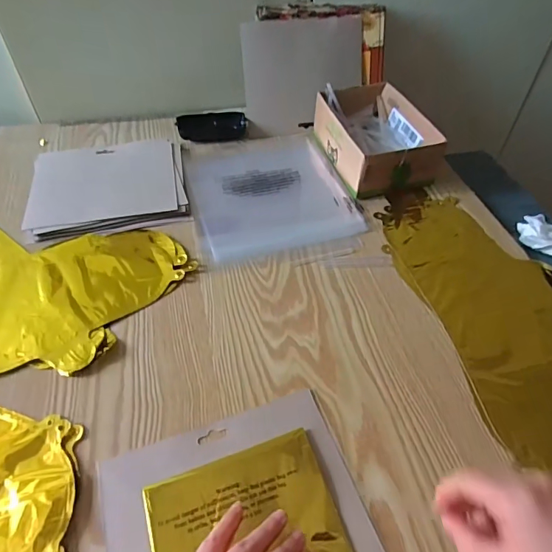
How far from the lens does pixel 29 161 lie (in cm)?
64.9

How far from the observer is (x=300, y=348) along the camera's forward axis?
44.0 cm

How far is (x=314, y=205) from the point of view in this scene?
588 millimetres

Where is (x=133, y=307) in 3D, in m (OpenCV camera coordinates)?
(-0.159, 0.035, 0.475)

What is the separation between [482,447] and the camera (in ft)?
1.228

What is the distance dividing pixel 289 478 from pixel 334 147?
46.8cm

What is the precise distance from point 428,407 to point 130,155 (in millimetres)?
557

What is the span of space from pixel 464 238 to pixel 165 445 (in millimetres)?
431

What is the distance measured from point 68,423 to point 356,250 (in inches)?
14.32

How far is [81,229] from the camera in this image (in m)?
0.568

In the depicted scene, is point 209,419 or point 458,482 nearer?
point 458,482

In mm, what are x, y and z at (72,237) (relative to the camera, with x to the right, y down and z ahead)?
(-262, -50, 550)

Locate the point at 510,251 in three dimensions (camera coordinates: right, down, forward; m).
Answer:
(0.294, -0.031, 0.536)

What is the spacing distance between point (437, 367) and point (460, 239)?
0.202 m

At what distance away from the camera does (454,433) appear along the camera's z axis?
1.257 feet

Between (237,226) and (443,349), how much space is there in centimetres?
29.2

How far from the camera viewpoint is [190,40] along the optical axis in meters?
0.738

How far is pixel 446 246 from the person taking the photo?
0.542 metres

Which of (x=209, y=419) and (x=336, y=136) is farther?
(x=336, y=136)

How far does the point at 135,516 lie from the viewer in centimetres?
33.3

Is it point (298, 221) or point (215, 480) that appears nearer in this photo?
point (215, 480)

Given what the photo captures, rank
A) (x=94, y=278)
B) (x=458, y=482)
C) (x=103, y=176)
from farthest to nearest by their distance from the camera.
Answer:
(x=103, y=176), (x=94, y=278), (x=458, y=482)

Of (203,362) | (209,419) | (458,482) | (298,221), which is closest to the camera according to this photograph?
(458,482)
